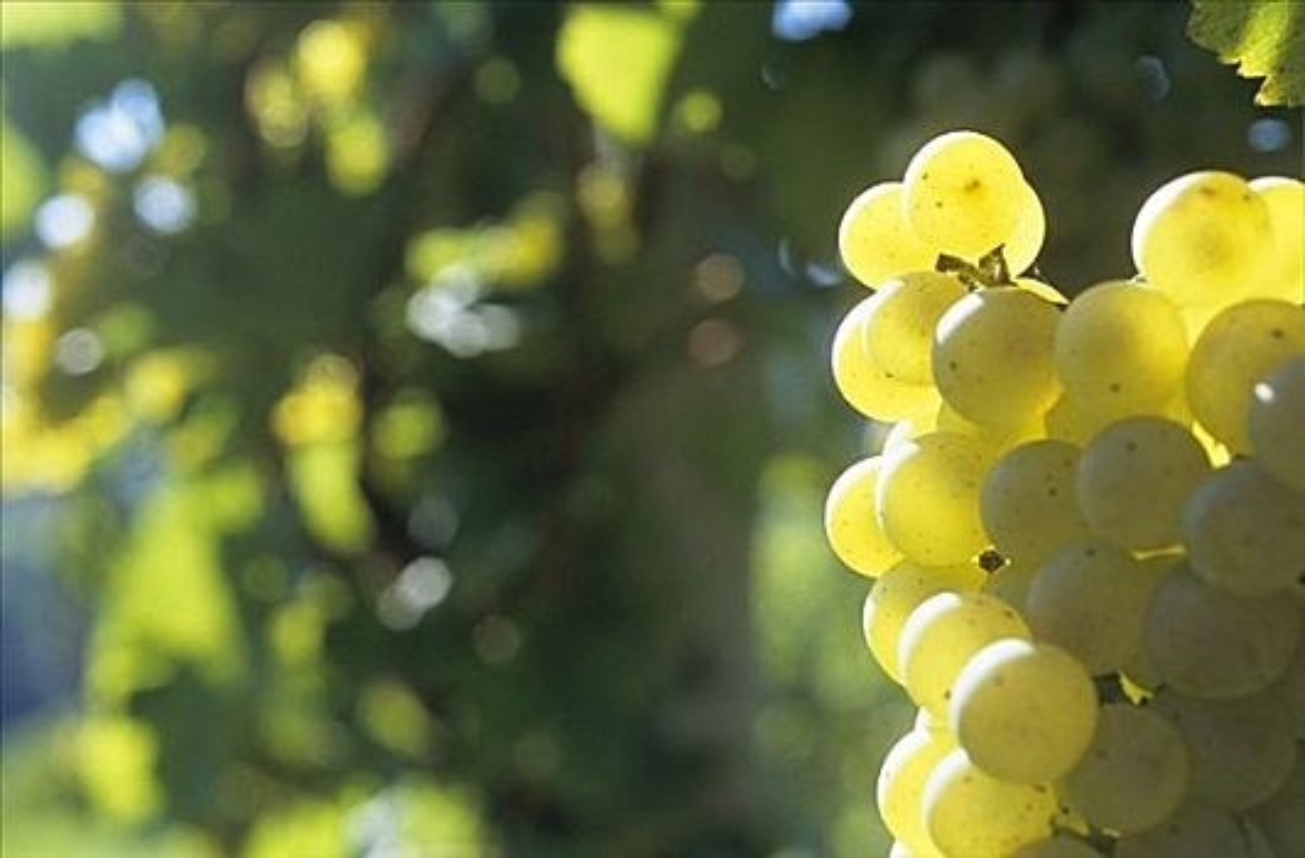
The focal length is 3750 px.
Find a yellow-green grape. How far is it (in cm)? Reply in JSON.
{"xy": [1239, 364], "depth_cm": 40.1}
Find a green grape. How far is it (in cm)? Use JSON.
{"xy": [1217, 636], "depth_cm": 39.9}
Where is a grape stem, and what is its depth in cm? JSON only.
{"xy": [977, 273], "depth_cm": 43.7}
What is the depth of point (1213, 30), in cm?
47.2
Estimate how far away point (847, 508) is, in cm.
44.1
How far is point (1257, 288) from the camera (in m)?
0.413
